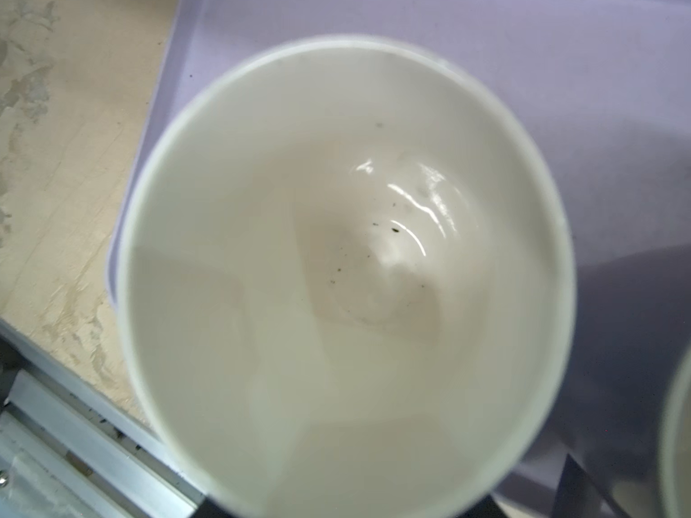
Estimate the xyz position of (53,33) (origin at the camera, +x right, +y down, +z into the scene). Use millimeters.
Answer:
(-206, -149, 213)

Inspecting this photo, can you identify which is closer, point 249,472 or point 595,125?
point 249,472

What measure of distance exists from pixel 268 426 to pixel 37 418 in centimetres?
23.4

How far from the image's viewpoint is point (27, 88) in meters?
0.217

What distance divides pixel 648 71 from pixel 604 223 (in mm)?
66

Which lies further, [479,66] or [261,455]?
[479,66]

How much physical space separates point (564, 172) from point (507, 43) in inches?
2.56

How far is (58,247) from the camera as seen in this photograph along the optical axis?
205 mm

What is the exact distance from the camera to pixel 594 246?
5.25 inches

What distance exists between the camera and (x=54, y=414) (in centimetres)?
20.2

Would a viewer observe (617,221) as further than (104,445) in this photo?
No

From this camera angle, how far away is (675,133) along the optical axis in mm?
128

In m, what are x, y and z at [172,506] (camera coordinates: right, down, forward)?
(-0.100, 0.134, 0.180)

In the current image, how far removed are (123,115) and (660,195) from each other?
295 millimetres

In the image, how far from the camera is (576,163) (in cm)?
13.6

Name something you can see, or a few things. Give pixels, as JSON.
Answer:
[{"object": "white cup", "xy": [342, 266]}]

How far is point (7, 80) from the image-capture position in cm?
22.1

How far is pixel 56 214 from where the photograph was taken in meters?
0.207
